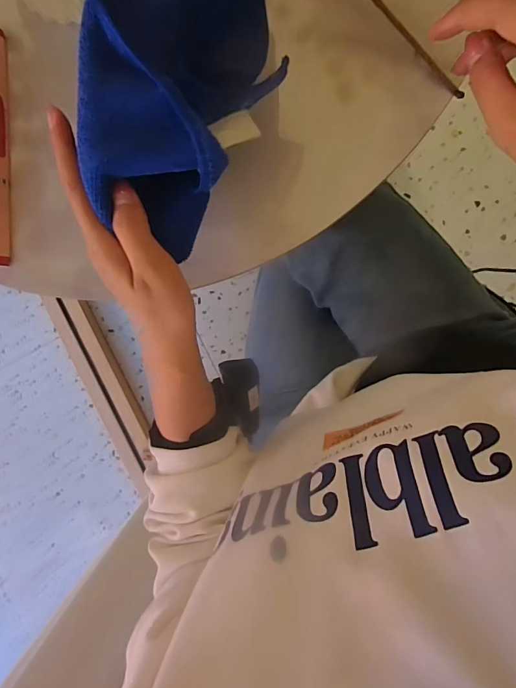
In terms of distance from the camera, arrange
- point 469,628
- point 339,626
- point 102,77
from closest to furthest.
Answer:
1. point 469,628
2. point 339,626
3. point 102,77

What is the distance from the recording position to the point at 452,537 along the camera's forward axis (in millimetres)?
188

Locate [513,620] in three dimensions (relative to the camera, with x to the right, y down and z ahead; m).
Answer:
(0.098, 0.106, 0.157)

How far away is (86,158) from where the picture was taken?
0.702ft

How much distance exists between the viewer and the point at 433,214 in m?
0.991

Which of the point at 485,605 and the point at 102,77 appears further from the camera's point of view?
the point at 102,77

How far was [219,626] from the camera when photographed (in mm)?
214

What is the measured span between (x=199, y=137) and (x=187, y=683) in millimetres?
274

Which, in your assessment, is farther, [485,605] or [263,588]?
[263,588]

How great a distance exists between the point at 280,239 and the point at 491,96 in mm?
169

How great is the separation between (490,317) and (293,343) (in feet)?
0.726

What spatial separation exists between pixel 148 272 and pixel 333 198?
17.6cm

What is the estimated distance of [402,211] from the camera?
0.429 metres

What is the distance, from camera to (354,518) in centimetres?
22.3

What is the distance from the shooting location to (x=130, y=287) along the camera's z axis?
0.239 meters

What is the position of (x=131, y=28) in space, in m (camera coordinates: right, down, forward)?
(-0.077, -0.191, 0.237)

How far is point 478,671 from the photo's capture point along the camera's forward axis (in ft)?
0.504

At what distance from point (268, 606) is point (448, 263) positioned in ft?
1.189

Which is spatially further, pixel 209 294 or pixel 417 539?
pixel 209 294

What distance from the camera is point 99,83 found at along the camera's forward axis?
21.2 cm

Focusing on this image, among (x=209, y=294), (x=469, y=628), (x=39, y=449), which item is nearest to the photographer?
(x=469, y=628)

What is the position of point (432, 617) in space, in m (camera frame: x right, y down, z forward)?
(0.074, 0.115, 0.173)

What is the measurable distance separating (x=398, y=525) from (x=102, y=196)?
0.237m
